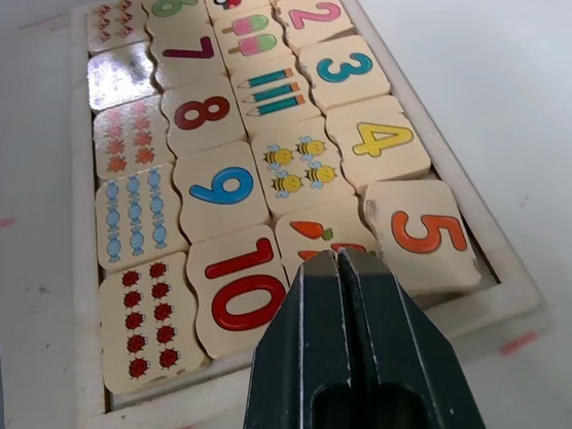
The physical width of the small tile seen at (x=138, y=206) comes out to 0.028m.
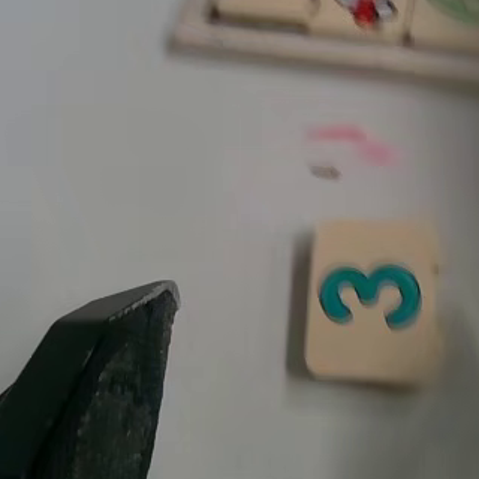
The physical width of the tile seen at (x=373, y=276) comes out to 0.027m.
